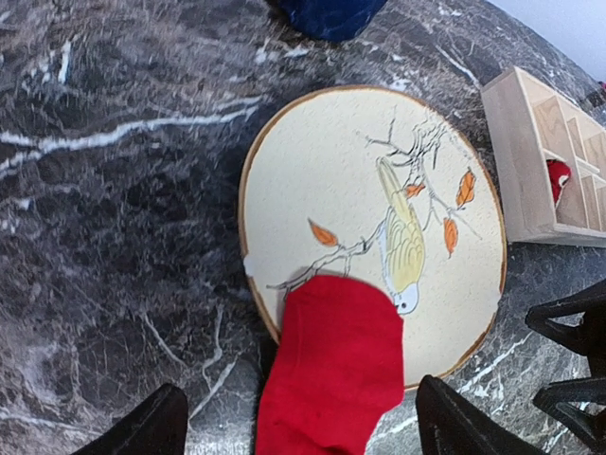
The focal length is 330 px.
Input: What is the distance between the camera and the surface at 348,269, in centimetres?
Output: 19.2cm
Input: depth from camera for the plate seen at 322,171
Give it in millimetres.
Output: 197mm
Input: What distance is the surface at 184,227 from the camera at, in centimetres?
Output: 18.0cm
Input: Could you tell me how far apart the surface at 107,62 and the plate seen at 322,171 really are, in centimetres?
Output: 17.1cm
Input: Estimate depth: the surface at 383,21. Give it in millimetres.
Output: 261mm
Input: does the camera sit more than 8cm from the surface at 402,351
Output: yes
